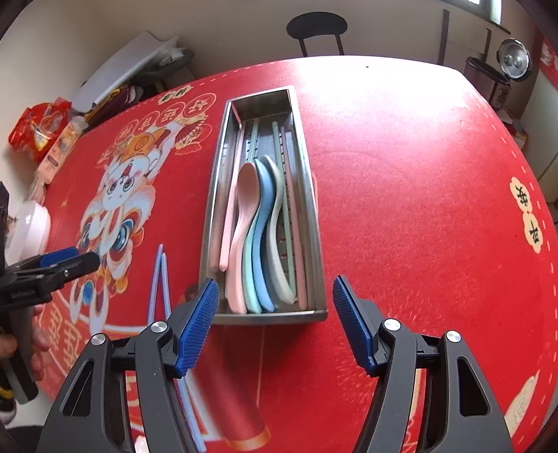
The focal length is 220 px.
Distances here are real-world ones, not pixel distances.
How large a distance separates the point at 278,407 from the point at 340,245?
0.156m

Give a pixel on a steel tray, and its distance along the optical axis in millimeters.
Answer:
(315, 220), 167 millimeters

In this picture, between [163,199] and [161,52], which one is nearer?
[163,199]

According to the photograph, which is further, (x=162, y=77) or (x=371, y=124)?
(x=162, y=77)

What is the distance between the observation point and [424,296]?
0.520 feet

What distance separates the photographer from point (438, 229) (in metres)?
0.181

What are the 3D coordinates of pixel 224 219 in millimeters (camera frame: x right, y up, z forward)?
(-52, 7, 209)

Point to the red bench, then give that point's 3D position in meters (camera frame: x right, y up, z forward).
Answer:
(403,169), at (0.140, 0.065, 0.217)

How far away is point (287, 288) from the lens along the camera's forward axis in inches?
6.80

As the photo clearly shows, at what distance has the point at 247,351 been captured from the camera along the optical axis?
6.70 inches

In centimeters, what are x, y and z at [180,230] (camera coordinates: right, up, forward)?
(-11.4, -0.5, 24.1)

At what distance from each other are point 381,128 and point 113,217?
41.2 cm

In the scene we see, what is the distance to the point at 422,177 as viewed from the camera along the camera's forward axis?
20.8 cm

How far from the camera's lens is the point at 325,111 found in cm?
28.2

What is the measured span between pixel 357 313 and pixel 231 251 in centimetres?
13.2

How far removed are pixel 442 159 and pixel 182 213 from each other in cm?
32.8

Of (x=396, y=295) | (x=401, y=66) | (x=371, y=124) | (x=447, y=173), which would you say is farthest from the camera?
(x=401, y=66)

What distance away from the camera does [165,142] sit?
33.4 centimetres

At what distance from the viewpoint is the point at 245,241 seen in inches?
7.50
